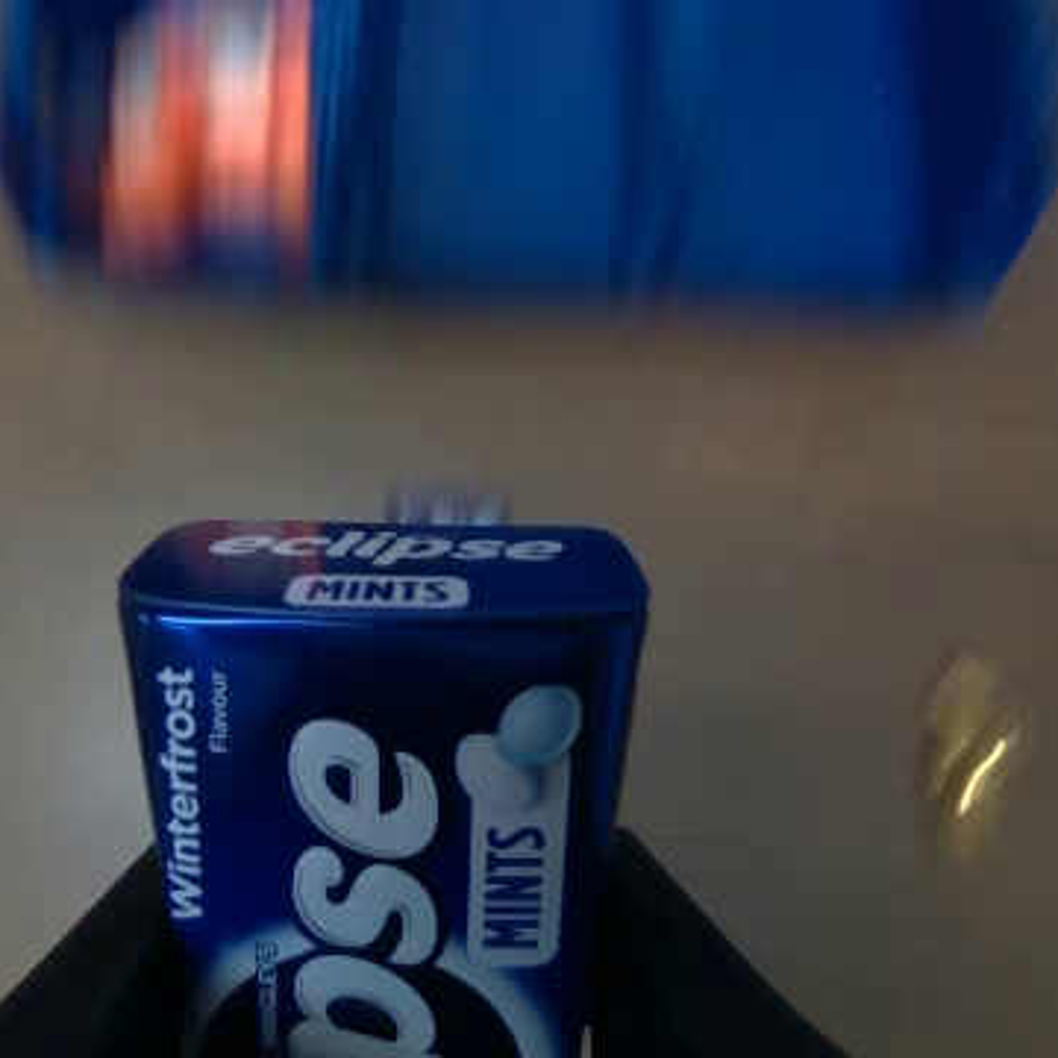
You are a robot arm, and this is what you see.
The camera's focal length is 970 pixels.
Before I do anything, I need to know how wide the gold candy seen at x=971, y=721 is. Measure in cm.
For the gold candy seen at x=971, y=721, the width is 3.0 centimetres.

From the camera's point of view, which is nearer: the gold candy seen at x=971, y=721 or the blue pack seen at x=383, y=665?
From the camera's viewpoint, the closer of the gold candy seen at x=971, y=721 and the blue pack seen at x=383, y=665 is the blue pack.

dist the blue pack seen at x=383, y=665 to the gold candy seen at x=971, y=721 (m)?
The actual distance between the blue pack seen at x=383, y=665 and the gold candy seen at x=971, y=721 is close to 0.297 metres.

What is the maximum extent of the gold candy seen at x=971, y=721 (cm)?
Measured end to end, the gold candy seen at x=971, y=721 is approximately 6.1 centimetres.

